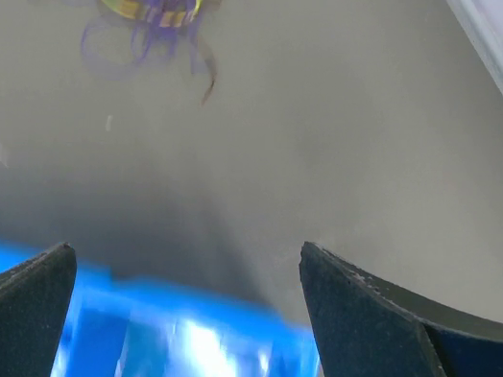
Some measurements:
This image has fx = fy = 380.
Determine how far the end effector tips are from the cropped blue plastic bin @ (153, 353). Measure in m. 0.214 m
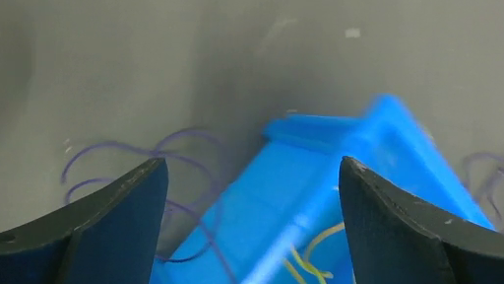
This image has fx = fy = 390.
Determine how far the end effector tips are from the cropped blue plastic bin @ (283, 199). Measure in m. 0.080 m
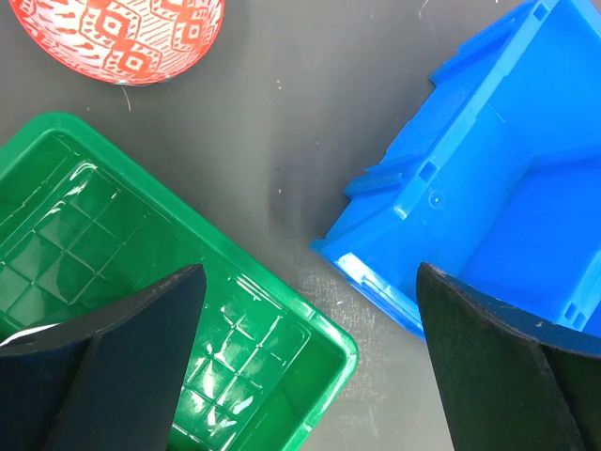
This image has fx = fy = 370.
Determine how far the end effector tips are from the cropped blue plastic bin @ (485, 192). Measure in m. 0.269 m
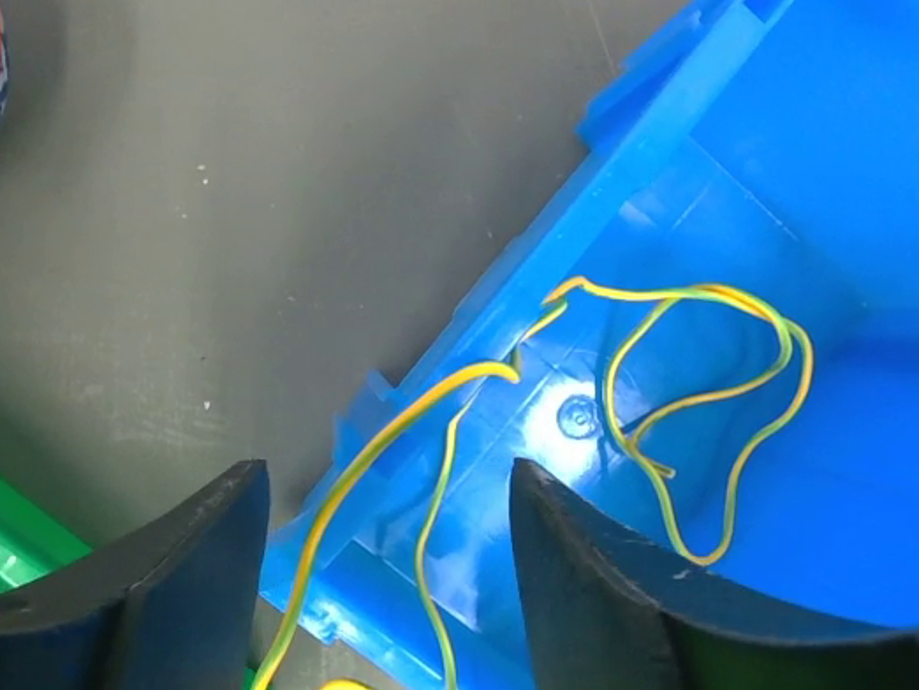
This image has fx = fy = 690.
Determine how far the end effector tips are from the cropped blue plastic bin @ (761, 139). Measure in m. 0.186 m
